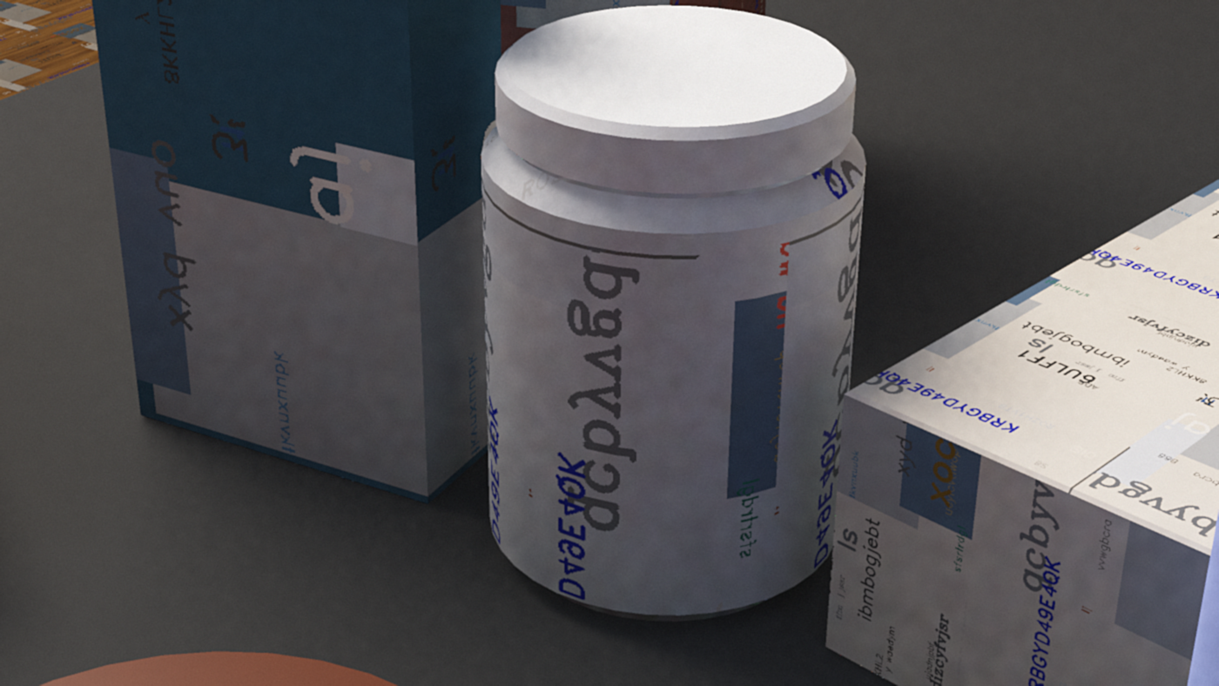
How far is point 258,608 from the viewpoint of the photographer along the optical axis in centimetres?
44.5

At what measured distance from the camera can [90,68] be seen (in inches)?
28.94

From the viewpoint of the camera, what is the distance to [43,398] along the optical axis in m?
0.525

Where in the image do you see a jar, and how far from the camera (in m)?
[669, 306], 0.399 m

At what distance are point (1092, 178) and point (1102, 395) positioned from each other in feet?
0.875

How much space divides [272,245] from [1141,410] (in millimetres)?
199

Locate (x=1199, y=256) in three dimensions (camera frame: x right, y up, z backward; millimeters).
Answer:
(133, 20, -459)

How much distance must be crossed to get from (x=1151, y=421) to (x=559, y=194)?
0.404ft

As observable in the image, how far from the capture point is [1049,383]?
0.407 meters

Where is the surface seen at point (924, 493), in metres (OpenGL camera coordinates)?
(0.062, -0.029, -0.398)

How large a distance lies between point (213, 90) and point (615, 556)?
139 millimetres

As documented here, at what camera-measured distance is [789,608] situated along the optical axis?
0.447 meters

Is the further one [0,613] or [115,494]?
[115,494]

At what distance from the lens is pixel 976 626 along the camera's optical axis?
400 mm

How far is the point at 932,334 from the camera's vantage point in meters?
0.560

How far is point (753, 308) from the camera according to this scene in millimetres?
403

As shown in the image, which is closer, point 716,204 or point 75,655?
point 716,204

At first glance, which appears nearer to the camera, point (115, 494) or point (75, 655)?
point (75, 655)
